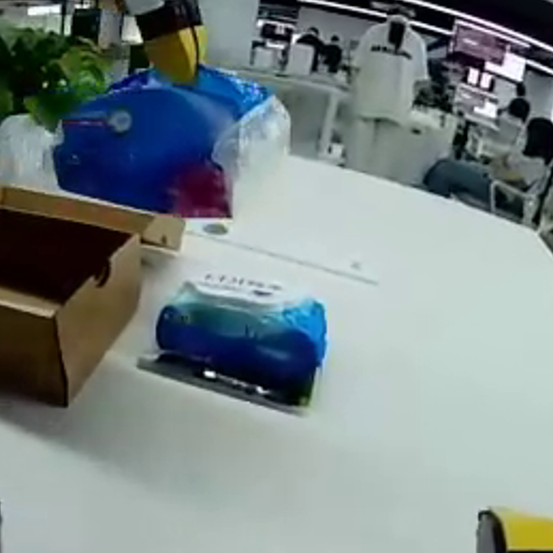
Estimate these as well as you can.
Question: Which way would a fan aimed from the blue tissue pack at (250, 329) at the plant at (9, 71) push the air, left or right as seen by the camera?
Answer: left

Question: A crop window is centered on the plant at (9, 71). To re-center it on the blue tissue pack at (250, 329), which way should it slide, left or right?
Answer: right

Question: Once the photo is flipped left to right, which side of the frame holds the box at (9, 280), left or right?
Answer: right

